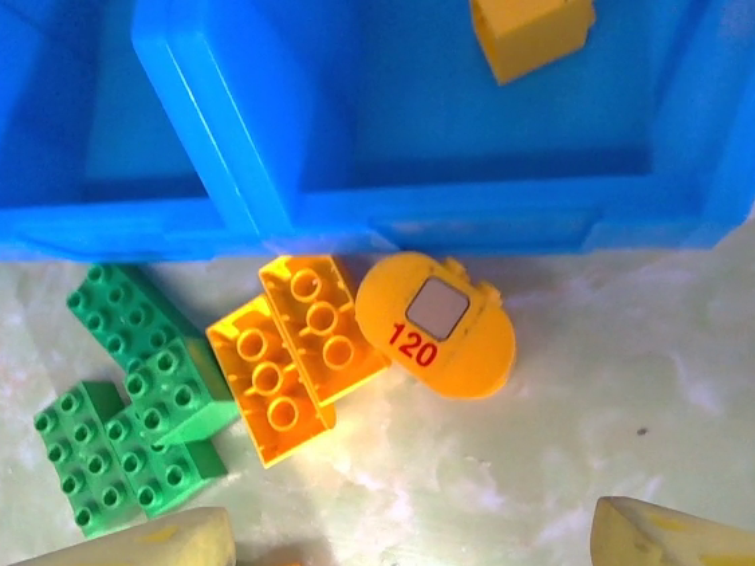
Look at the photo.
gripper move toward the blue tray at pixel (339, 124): Left: 1.1 in, up: 2.2 in, forward: 6.5 in
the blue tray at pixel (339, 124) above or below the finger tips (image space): Above
